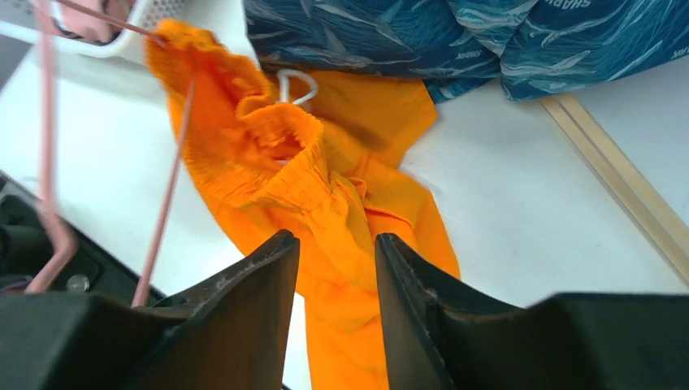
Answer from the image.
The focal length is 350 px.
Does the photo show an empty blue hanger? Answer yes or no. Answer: no
